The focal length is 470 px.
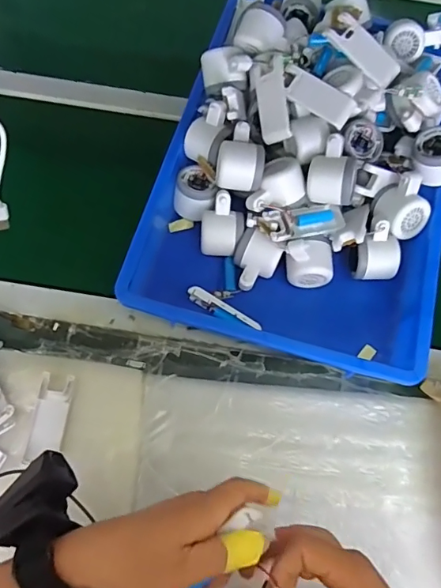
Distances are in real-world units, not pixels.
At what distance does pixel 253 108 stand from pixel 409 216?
0.252 m

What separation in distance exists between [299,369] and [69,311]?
11.93 inches

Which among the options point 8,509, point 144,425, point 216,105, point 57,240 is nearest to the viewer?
point 8,509

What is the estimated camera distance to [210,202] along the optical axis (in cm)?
60.8

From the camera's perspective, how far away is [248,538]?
0.309m

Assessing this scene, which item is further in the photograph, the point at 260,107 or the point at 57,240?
the point at 57,240

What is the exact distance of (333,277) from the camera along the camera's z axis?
610 millimetres

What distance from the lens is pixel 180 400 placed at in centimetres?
56.1

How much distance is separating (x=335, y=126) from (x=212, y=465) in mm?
435

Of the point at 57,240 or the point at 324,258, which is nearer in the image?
the point at 324,258

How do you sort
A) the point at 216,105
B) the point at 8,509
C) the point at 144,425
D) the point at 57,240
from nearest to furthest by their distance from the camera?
the point at 8,509, the point at 144,425, the point at 216,105, the point at 57,240

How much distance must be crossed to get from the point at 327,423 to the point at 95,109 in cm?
59.7

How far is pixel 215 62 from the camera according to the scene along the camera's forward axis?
2.019 feet

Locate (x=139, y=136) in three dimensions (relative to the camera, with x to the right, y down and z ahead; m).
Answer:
(-0.136, -0.265, 0.787)

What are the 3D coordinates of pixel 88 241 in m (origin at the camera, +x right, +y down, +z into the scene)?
(-0.225, -0.090, 0.801)

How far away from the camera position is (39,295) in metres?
0.617

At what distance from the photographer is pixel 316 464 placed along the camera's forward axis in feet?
1.779

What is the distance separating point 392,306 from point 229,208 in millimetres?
251

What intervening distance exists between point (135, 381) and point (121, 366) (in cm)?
2.7

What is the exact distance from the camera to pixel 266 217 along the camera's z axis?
58.5 cm

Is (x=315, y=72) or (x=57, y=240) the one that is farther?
(x=57, y=240)

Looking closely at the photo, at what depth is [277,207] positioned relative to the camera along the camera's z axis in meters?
0.597

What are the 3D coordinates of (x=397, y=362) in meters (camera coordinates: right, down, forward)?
(0.215, 0.083, 0.570)
